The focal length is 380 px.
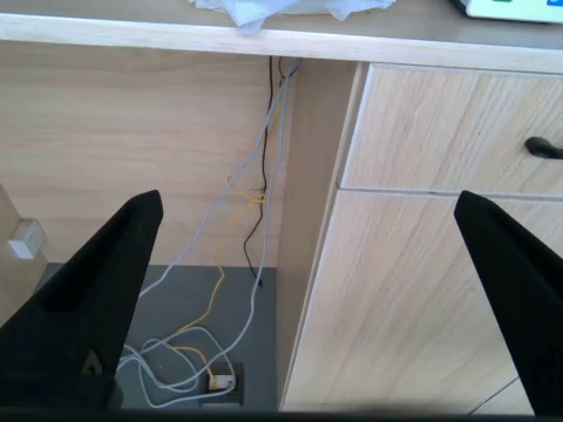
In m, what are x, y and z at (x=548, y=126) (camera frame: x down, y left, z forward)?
(-0.063, -0.199, 0.295)

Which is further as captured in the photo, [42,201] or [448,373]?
[42,201]

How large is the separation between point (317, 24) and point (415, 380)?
23.72 inches

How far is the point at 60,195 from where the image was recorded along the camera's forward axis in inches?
39.10

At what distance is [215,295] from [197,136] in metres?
0.477

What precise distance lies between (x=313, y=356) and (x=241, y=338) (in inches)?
19.12

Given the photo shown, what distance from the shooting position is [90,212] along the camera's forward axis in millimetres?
1039

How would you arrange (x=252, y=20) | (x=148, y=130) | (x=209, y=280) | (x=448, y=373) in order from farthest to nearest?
(x=209, y=280) > (x=148, y=130) > (x=448, y=373) > (x=252, y=20)

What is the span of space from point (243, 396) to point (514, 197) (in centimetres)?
82.9

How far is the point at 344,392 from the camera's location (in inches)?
27.78

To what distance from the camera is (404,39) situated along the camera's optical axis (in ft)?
0.818

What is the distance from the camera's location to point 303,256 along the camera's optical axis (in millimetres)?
510

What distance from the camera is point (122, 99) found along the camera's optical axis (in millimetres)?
806

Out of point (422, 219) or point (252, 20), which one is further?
point (422, 219)

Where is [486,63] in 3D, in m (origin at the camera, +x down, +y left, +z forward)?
(-0.096, -0.134, 0.260)

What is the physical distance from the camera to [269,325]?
1.070 metres

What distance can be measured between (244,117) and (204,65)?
0.433 ft

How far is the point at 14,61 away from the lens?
0.749 m

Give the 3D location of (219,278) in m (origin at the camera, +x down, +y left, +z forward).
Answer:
(0.202, 0.181, 1.154)

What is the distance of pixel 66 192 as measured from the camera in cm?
98.6

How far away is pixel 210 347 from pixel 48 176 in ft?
1.914

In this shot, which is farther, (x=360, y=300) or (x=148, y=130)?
(x=148, y=130)

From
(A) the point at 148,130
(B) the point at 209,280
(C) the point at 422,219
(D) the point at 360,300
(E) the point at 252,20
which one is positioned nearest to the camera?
(E) the point at 252,20
